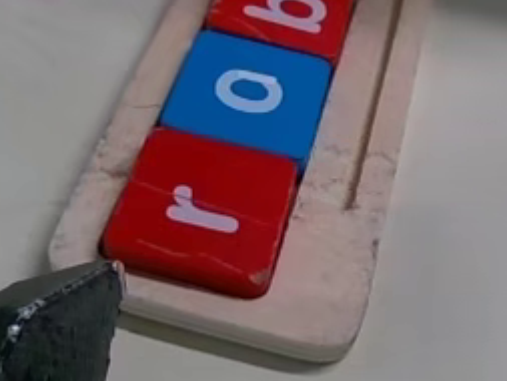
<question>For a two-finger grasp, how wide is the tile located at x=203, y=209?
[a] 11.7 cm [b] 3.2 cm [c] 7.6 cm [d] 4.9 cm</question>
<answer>[b] 3.2 cm</answer>
